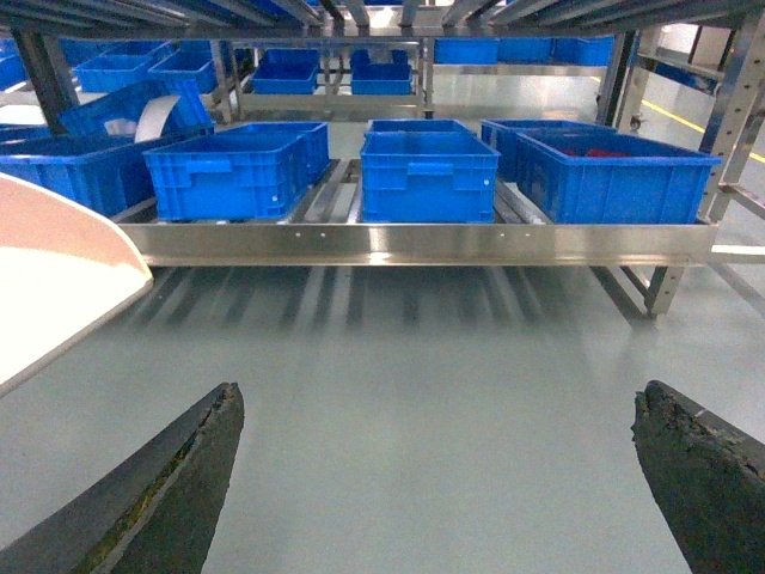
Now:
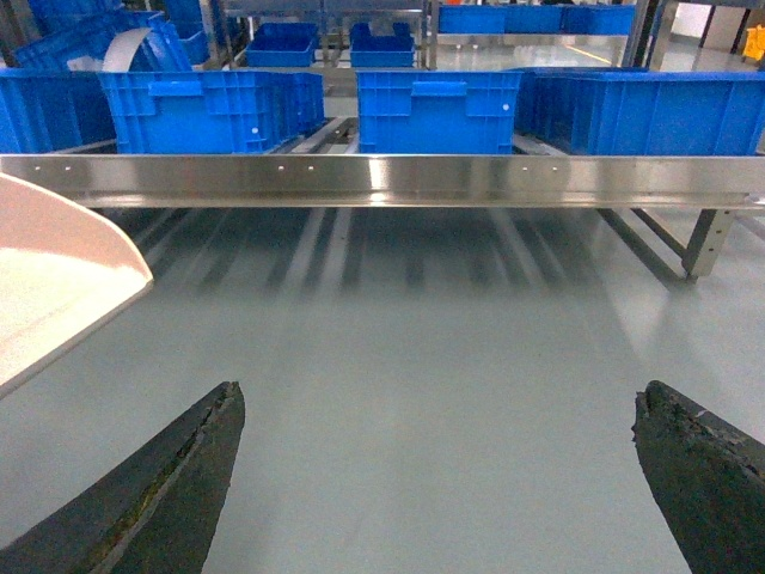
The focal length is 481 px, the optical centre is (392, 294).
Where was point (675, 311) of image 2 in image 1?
[636, 345]
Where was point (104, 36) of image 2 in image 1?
[138, 102]
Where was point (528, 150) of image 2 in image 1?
[506, 215]
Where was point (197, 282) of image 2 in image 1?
[221, 317]
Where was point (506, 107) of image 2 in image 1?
[486, 182]
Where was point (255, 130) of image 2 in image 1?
[274, 199]
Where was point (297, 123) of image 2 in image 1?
[306, 176]
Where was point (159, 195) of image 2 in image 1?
[195, 255]
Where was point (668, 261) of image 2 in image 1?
[633, 298]
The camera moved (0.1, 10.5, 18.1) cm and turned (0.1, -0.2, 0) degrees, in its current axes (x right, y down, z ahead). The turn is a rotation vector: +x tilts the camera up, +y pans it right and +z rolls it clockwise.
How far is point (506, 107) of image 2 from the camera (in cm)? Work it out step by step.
Same point in image 1: (486, 182)
Lens distortion: small
Without the rotation = (486, 182) rotated by (-0.1, 0.2, 0) degrees = (488, 183)
Parallax in y = 183 - 107 = 76 px
Pixels from centre = 183 - 294 = -111 px
Depth = (focal length * move down - pixels from centre * move ahead) / parallax = (481 * 10.5 - (-111) * 18.1) / 76 = (5050.5 - (-2009.1)) / 76 = 7059.6 / 76 = 92.9 cm
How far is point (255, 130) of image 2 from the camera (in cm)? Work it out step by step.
Same point in image 1: (274, 199)
Lens distortion: small
Without the rotation = (274, 199) rotated by (-0.1, 0.2, 0) degrees = (276, 200)
Parallax in y = 200 - 130 = 70 px
Pixels from centre = 200 - 294 = -94 px
Depth = (focal length * move down - pixels from centre * move ahead) / parallax = (481 * 10.5 - (-94) * 18.1) / 70 = (5050.5 - (-1701.4)) / 70 = 6751.9 / 70 = 96.5 cm
